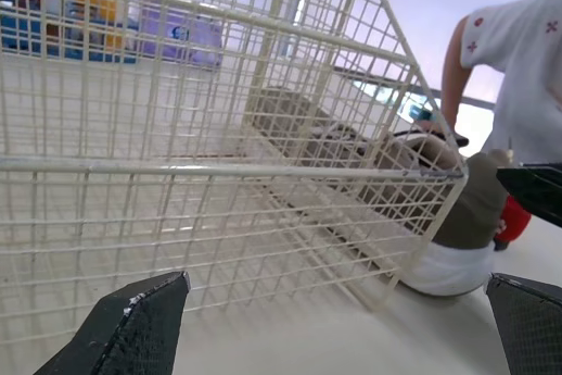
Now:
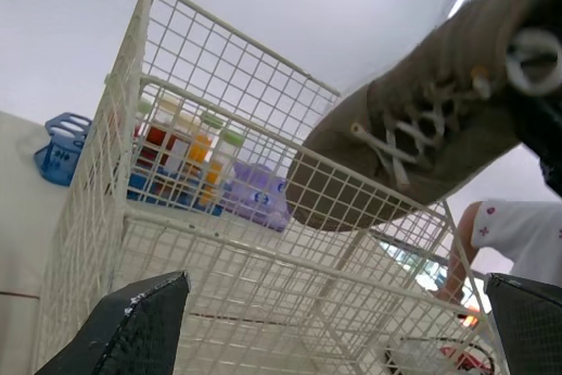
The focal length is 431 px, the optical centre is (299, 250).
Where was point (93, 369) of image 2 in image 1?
on the gripper
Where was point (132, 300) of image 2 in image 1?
on the gripper
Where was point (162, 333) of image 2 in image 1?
on the gripper
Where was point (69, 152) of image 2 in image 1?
out of view
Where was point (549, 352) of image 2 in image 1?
on the gripper
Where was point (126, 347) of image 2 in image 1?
on the gripper
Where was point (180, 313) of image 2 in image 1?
on the gripper
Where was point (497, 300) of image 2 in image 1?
on the gripper
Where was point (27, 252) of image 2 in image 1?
out of view
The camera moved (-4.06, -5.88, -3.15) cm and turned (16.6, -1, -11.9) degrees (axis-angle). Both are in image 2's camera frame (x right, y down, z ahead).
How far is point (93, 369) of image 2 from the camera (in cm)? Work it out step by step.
In image 1: it moves with the camera, so can't triangulate
Depth by eye: about 5.9 cm
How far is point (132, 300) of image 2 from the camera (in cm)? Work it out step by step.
In image 1: it moves with the camera, so can't triangulate
Depth by eye: about 7.4 cm
